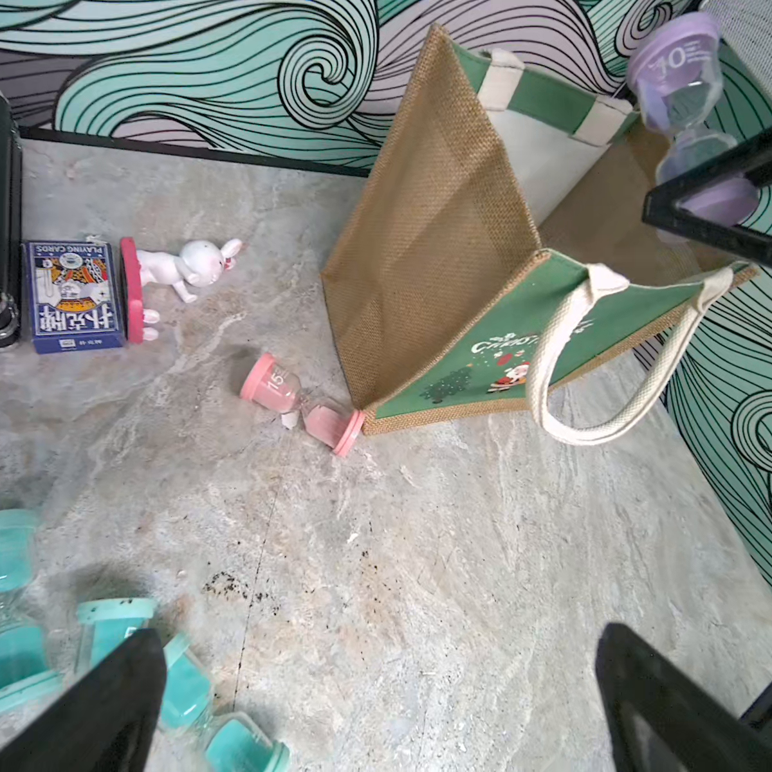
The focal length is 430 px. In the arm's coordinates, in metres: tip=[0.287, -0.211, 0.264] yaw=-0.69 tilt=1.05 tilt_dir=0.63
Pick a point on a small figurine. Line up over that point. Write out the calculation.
Small figurine: at (205, 261)
Spot straight below the gripper: (233, 657)
Offset right in the picture: about -0.076 m
Offset up in the picture: about 0.284 m
Picture right, in the arm's axes = (cos(yaw), sin(yaw)) = (cos(-0.69), sin(-0.69)) = (0.771, -0.637)
Picture up, in the arm's axes = (-sin(yaw), cos(yaw)) = (0.637, 0.771)
Move = offset right * picture right + offset up * picture up = -0.076 * (0.771, -0.637) + 0.284 * (0.637, 0.771) = (0.122, 0.267) m
Target = tip + move = (0.287, -0.211) + (0.122, 0.267) = (0.409, 0.056) m
Length of the move = sqrt(0.122^2 + 0.267^2) = 0.294 m
Lined up already (within 0.02 m)? 0.294 >= 0.02, so no
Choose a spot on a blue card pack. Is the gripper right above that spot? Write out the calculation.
Blue card pack: at (68, 271)
Spot straight below the gripper: (233, 657)
Offset right in the picture: about -0.172 m
Offset up in the picture: about 0.251 m
Picture right, in the arm's axes = (cos(yaw), sin(yaw)) = (cos(-0.69), sin(-0.69)) = (0.771, -0.637)
Picture up, in the arm's axes = (-sin(yaw), cos(yaw)) = (0.637, 0.771)
Move = offset right * picture right + offset up * picture up = -0.172 * (0.771, -0.637) + 0.251 * (0.637, 0.771) = (0.027, 0.303) m
Target = tip + move = (0.287, -0.211) + (0.027, 0.303) = (0.314, 0.092) m
Length of the move = sqrt(0.027^2 + 0.303^2) = 0.304 m
Lined up (within 0.02 m)? 0.304 >= 0.02, so no
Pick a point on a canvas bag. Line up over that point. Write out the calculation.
Canvas bag: at (471, 317)
Spot straight below the gripper: (233, 657)
Offset right in the picture: about 0.099 m
Offset up in the picture: about 0.177 m
Picture right, in the arm's axes = (cos(yaw), sin(yaw)) = (cos(-0.69), sin(-0.69)) = (0.771, -0.637)
Picture up, in the arm's axes = (-sin(yaw), cos(yaw)) = (0.637, 0.771)
Move = offset right * picture right + offset up * picture up = 0.099 * (0.771, -0.637) + 0.177 * (0.637, 0.771) = (0.189, 0.073) m
Target = tip + move = (0.287, -0.211) + (0.189, 0.073) = (0.476, -0.138) m
Length of the move = sqrt(0.189^2 + 0.073^2) = 0.203 m
Lined up already (within 0.02 m)? 0.203 >= 0.02, so no
